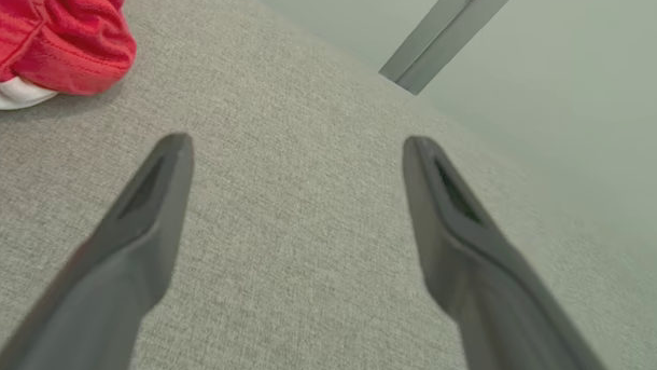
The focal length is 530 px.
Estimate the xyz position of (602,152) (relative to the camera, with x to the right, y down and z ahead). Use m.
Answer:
(0.425, -0.053, 0.863)

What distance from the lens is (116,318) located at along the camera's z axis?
7.2 cm

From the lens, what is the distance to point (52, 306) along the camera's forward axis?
0.07 metres

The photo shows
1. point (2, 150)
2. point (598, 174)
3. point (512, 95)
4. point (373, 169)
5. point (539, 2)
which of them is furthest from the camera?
point (598, 174)

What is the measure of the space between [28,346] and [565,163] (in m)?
0.92

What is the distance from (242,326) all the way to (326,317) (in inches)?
1.71

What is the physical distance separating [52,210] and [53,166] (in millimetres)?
21

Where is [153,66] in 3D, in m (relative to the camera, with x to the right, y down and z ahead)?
(-0.097, -0.066, 0.280)

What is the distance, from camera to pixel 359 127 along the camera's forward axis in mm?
371

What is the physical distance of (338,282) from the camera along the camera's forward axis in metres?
0.26

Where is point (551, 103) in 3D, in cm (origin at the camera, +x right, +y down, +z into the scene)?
(33.0, -12.4, 81.0)

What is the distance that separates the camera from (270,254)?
248mm

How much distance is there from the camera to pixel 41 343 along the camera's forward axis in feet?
0.21

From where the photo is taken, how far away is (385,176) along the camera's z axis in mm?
345

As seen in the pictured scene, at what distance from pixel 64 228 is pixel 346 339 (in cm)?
13.0

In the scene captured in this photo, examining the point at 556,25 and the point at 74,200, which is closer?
the point at 74,200

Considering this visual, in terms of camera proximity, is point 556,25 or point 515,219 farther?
point 556,25

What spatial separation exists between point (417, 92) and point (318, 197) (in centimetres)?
55.8

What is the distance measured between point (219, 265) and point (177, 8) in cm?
19.4

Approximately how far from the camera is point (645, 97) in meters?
0.80

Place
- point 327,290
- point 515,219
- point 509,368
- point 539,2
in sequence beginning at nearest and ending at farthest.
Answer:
1. point 509,368
2. point 327,290
3. point 515,219
4. point 539,2

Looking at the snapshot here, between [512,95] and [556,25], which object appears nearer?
[556,25]

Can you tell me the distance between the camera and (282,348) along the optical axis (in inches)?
8.82
